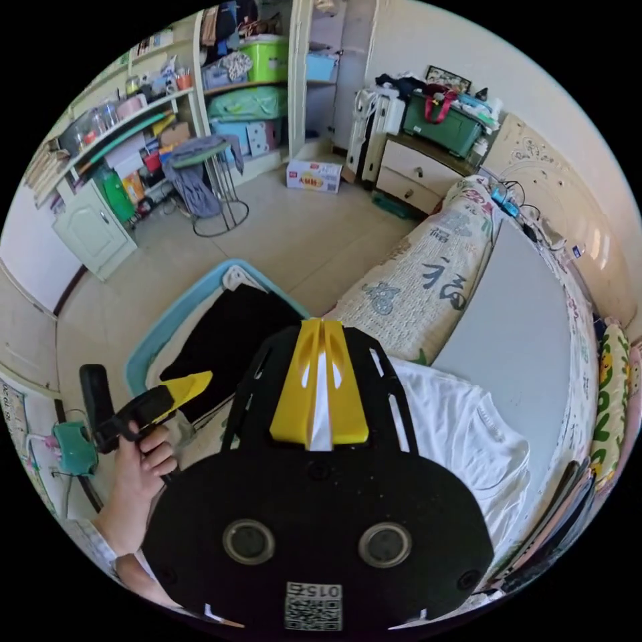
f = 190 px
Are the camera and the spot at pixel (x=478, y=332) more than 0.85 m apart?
Nope.
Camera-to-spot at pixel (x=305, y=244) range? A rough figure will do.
1.4 m.
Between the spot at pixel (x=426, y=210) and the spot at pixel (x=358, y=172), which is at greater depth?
The spot at pixel (x=358, y=172).
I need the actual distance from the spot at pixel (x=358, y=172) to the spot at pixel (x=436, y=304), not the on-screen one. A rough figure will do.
2.1 m.
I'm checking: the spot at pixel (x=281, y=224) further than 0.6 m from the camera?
Yep.
